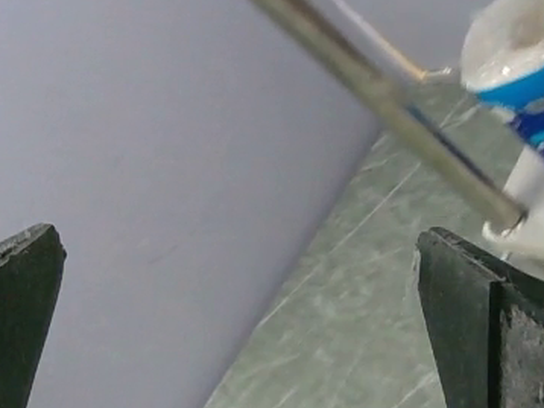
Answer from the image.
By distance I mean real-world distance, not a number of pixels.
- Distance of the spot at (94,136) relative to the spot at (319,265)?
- Around 295 mm
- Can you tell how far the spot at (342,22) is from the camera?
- Around 753 mm
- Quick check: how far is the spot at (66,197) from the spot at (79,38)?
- Around 171 mm
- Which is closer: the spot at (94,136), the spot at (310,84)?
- The spot at (94,136)
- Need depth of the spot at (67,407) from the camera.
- Around 676 mm
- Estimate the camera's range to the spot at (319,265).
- Around 708 mm
